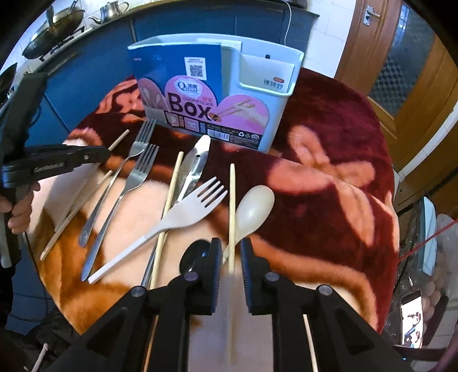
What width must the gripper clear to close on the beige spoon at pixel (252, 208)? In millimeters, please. About 27 millimeters across.
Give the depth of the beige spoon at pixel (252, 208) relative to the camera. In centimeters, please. Roughly 16 centimeters from the viewpoint.
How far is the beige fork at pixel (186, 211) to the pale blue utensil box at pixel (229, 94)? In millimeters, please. Estimated: 111 millimeters.
